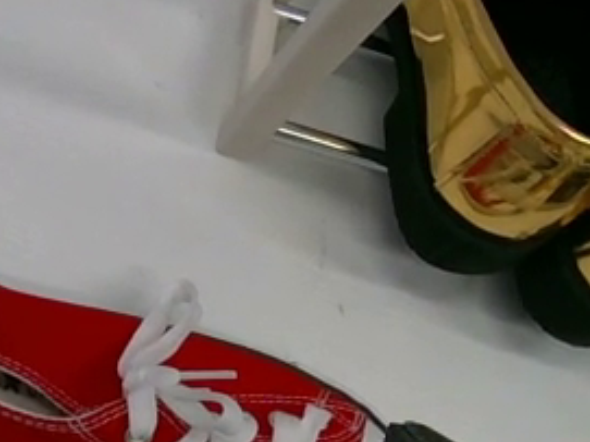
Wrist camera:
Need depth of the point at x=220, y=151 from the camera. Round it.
41 cm.

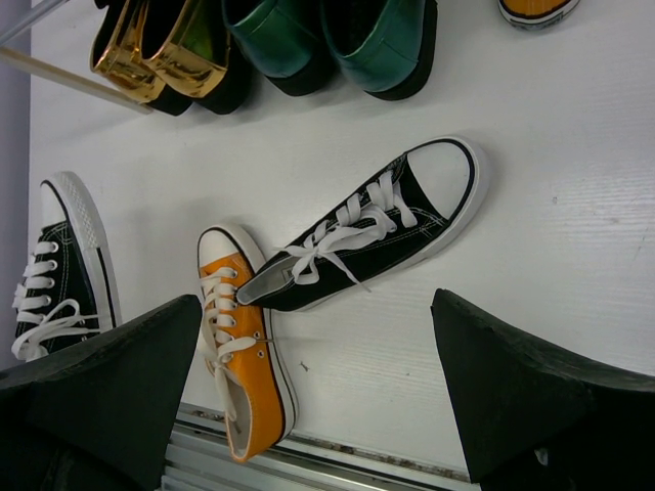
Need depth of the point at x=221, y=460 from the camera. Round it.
49 cm.

